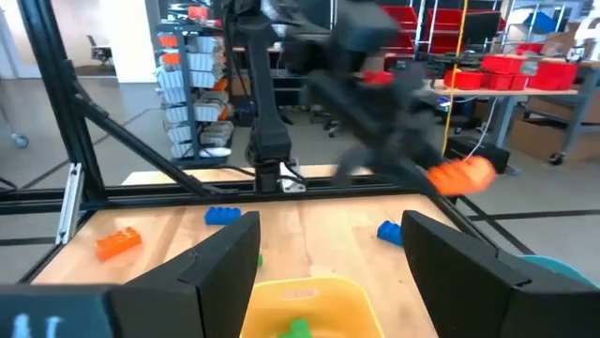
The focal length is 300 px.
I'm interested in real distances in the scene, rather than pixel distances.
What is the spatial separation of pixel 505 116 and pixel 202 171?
3093 mm

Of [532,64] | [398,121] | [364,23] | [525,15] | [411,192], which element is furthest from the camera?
[525,15]

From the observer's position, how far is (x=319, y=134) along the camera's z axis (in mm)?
3710

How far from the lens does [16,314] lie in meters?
0.035

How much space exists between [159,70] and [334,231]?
240.8 cm

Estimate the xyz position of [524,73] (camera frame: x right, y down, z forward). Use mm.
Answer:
(1877, -810, 2513)

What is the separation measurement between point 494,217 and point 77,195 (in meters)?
2.367

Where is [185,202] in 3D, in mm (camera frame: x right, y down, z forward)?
(-246, 68, 638)

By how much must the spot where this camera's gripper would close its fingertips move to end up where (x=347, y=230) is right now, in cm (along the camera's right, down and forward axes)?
(7.6, 9.5, 45.9)

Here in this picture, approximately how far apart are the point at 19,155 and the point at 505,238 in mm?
4211

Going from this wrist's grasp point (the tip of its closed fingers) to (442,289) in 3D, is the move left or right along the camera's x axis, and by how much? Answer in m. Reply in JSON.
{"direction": "right", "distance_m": 0.027}

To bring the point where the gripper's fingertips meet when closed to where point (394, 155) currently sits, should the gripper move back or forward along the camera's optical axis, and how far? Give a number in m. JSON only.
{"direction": "forward", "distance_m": 0.216}

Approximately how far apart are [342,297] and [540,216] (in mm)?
2425

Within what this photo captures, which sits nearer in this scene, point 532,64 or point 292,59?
point 292,59

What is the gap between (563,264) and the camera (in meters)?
0.376

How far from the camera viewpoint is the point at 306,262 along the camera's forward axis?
488 mm

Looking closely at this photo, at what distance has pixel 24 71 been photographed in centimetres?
449.9

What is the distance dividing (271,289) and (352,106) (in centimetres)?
23.0

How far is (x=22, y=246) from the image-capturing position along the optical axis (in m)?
1.478

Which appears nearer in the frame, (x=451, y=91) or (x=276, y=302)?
(x=276, y=302)

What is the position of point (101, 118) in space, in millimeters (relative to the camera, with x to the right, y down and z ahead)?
(-366, -94, 550)

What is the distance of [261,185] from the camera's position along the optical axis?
656mm

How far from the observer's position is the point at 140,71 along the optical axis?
482.9 centimetres

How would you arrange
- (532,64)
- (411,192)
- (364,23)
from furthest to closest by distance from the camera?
1. (532,64)
2. (411,192)
3. (364,23)

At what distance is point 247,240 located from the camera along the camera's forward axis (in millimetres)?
86

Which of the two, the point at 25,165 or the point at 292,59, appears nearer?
the point at 292,59

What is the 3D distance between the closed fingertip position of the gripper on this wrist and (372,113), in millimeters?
262
